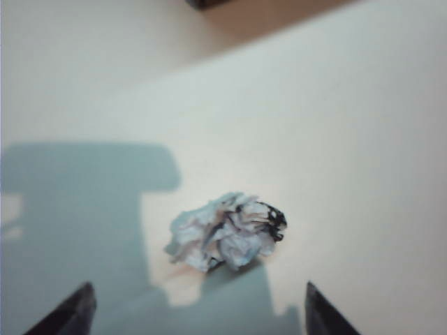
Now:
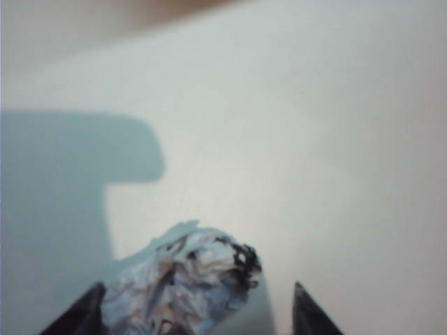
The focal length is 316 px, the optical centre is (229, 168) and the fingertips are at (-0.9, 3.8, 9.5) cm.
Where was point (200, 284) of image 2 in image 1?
[241, 231]
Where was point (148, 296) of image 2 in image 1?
[206, 233]
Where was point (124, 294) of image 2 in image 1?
[191, 228]
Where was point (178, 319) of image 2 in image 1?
[224, 253]
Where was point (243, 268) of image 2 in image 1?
[273, 223]
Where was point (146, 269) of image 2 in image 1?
[206, 214]
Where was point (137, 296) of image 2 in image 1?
[199, 230]
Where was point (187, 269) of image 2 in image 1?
[234, 219]
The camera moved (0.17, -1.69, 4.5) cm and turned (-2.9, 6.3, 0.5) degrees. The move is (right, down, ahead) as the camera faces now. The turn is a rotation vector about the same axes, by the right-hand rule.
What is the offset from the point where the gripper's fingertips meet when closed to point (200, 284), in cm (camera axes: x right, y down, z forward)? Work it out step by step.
In image 1: (241, 231)
Lens distortion: small
Without the rotation = (241, 231) rotated by (2.9, -6.3, -0.5) degrees = (207, 215)
Shift in y = 215 - 284 = -69 px
Pixels from centre = 215 - 168 = 47 px
Depth = (focal length * move down - pixels from centre * move ahead) / shift = (316 * (-1.69) - 47 * 4.5) / (-69) = (-534.04 - 211.5) / (-69) = -745.54 / (-69) = 10.8 cm
Right of the camera = (x - centre x) * depth / focal length = (200 - 229) * 10.8 / 316 = -1.0 cm
Down from the camera = (y - centre y) * depth / focal length = (284 - 168) * 10.8 / 316 = 4.0 cm
From the fingertips = (right, down, depth) - fingertips = (-1.0, 4.0, 10.8) - (-0.9, 3.8, 9.5) = (-0.1, 0.2, 1.3) cm
Between the fingers? maybe
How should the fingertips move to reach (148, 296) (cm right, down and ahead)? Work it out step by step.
In image 1: (206, 233)
Lens distortion: small
Without the rotation = (206, 233) rotated by (2.9, -6.3, -0.5) degrees = (172, 218)
Shift in y = 218 - 296 = -78 px
Pixels from centre = 218 - 168 = 50 px
Depth = (focal length * move down - pixels from centre * move ahead) / shift = (316 * (-1.69) - 50 * 4.5) / (-78) = (-534.04 - 225) / (-78) = -759.04 / (-78) = 9.7 cm
Right of the camera = (x - centre x) * depth / focal length = (148 - 229) * 9.7 / 316 = -2.5 cm
Down from the camera = (y - centre y) * depth / focal length = (296 - 168) * 9.7 / 316 = 3.9 cm
From the fingertips = (right, down, depth) - fingertips = (-2.5, 3.9, 9.7) - (-0.9, 3.8, 9.5) = (-1.6, 0.1, 0.2) cm
Between the fingers? yes
